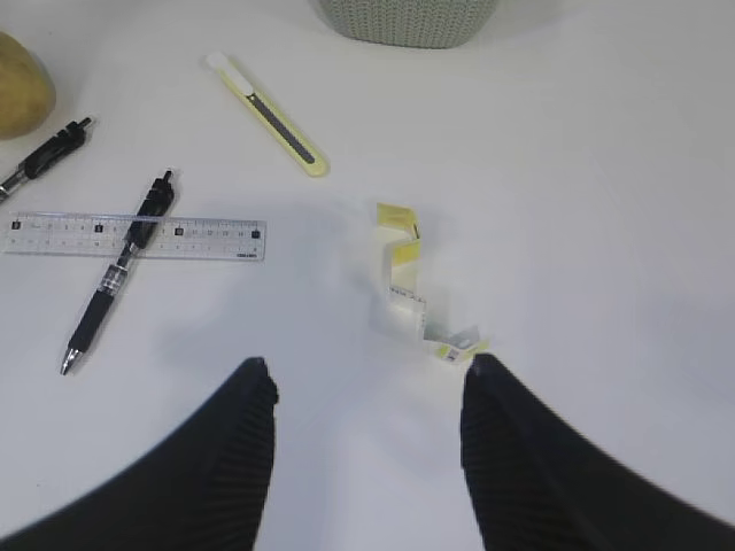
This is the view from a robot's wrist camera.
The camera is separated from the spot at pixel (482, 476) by 103 millimetres.
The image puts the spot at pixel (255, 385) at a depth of 100 millimetres.
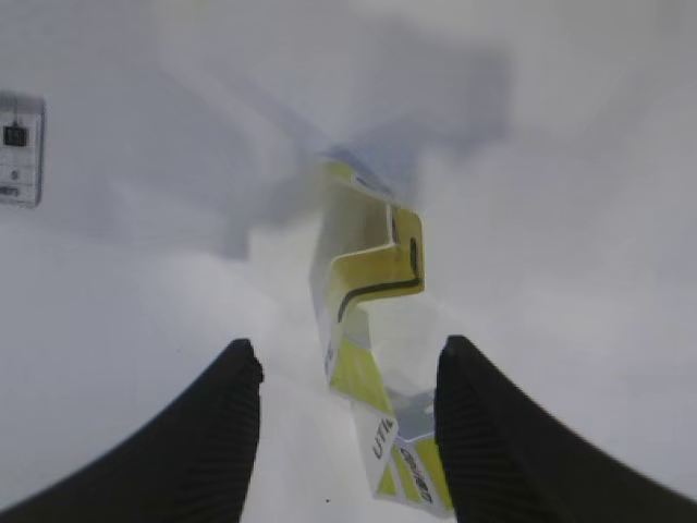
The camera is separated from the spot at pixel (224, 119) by 155 millimetres.
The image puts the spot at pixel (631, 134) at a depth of 177 millimetres.
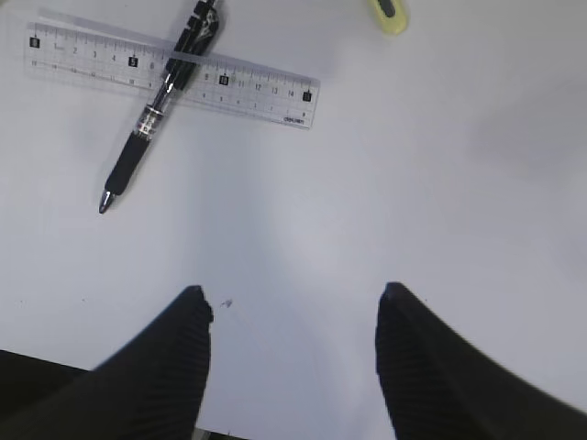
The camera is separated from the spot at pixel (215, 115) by 273 millimetres.
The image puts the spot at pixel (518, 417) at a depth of 64 millimetres.
